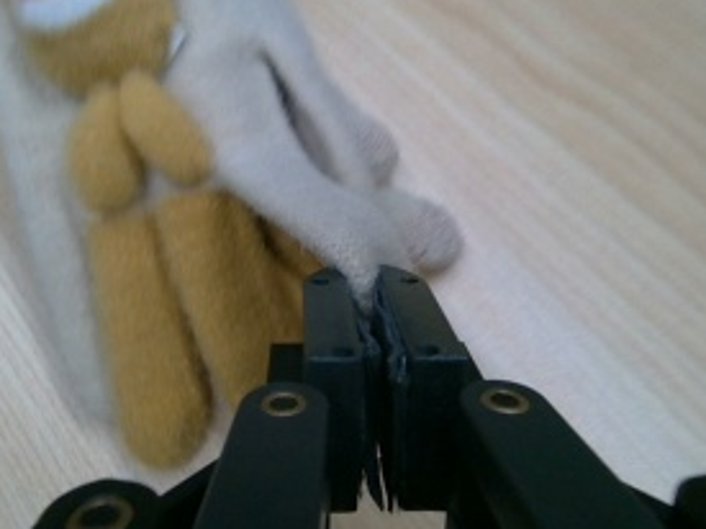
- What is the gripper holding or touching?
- Part of a soft grey fabric item
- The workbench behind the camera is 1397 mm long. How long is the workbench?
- The workbench is 1397 mm long.
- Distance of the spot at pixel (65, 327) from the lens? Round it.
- 14 cm.
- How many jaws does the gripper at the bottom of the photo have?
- The gripper has two jaws.
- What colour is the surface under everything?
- Light beige, with a wood grain
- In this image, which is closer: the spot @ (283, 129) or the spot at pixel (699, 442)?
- The spot @ (283, 129).
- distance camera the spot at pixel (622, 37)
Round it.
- 22 cm.
